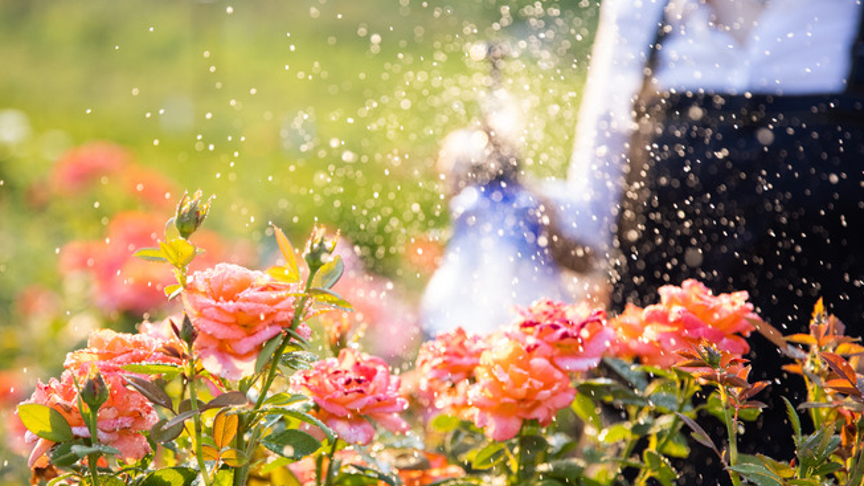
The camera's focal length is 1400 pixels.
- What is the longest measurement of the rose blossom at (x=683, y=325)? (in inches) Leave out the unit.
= 3.7
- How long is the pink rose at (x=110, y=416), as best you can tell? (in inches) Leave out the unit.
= 3.2
